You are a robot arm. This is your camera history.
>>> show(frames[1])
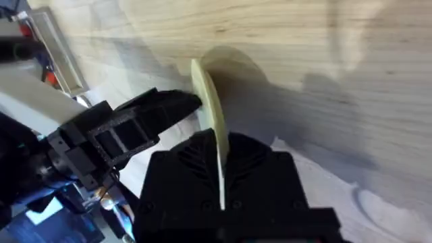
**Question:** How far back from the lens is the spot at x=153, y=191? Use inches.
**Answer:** It's roughly 5.0 in from the lens.

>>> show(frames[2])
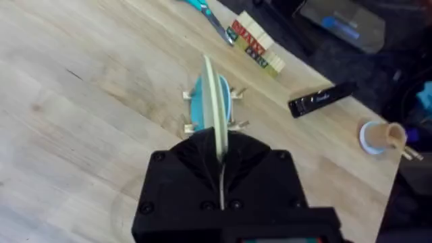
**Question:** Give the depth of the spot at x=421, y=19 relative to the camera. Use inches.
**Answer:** The camera is 81.7 in from the spot at x=421, y=19.

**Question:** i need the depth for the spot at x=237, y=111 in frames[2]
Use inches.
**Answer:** 20.9 in.

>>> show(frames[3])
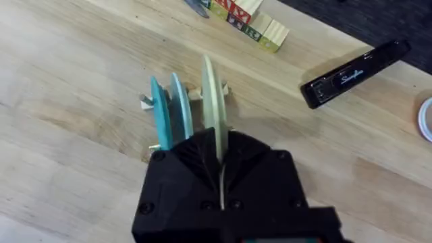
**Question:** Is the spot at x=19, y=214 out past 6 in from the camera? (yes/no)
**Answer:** Yes.

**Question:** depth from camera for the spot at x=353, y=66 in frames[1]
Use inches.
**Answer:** Roughly 5.5 in from the viewpoint.

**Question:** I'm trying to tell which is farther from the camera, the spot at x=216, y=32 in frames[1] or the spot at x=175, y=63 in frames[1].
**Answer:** The spot at x=175, y=63 in frames[1] is farther.

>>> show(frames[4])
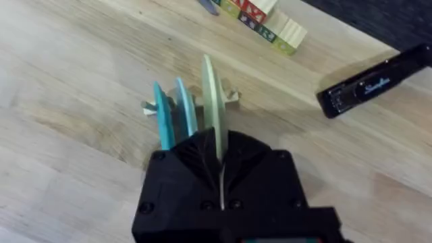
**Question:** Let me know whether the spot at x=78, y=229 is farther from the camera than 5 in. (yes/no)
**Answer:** Yes.

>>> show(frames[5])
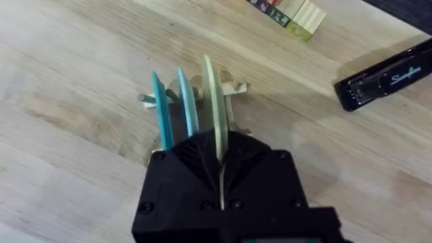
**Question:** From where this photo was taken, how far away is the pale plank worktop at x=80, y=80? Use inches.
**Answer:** It's about 12.1 in away.

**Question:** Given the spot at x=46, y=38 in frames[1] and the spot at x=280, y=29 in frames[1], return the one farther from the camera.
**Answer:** The spot at x=46, y=38 in frames[1] is further.

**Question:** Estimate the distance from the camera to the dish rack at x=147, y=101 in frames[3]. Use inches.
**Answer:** It's 12.6 in away.

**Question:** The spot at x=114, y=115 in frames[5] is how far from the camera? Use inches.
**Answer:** I'd estimate 12.2 in.

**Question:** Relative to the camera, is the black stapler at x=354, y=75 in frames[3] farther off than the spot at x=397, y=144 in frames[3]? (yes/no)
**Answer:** No.

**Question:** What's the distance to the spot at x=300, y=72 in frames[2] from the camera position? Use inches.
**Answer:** Maybe 23.5 in.

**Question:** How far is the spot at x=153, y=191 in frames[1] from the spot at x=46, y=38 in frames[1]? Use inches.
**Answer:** Roughly 21.0 in in a straight line.

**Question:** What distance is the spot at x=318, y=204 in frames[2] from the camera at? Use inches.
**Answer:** It's 21.4 in away.

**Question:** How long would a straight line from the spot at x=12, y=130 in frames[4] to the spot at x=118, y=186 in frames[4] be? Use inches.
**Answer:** Somewhere around 6.0 in.

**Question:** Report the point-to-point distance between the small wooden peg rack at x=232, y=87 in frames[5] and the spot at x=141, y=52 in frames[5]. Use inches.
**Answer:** About 4.8 in, straight-line.

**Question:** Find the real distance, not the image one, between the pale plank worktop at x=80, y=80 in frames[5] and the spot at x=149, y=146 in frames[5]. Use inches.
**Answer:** 4.6 in

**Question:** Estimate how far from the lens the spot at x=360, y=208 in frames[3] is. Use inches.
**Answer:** The spot at x=360, y=208 in frames[3] sits about 15.3 in away.

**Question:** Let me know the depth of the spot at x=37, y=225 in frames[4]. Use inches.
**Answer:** Around 12.5 in.

